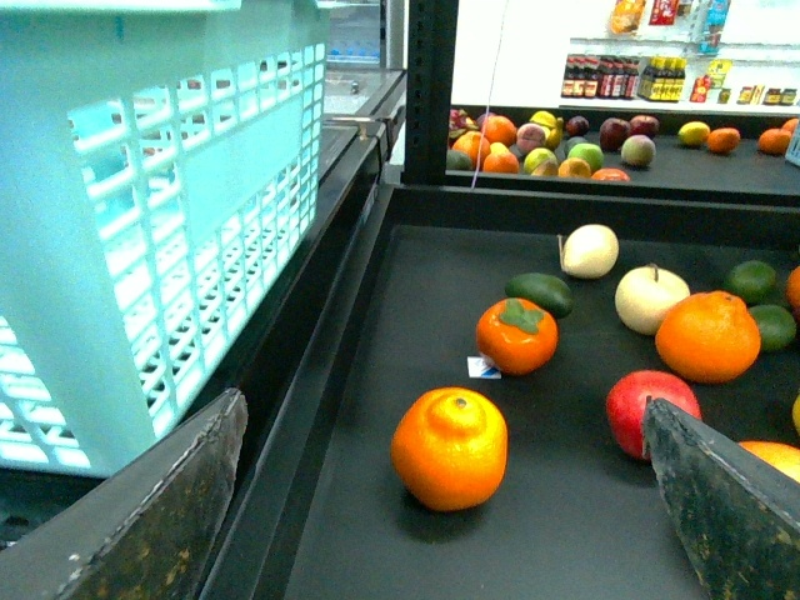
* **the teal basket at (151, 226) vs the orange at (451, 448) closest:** the teal basket
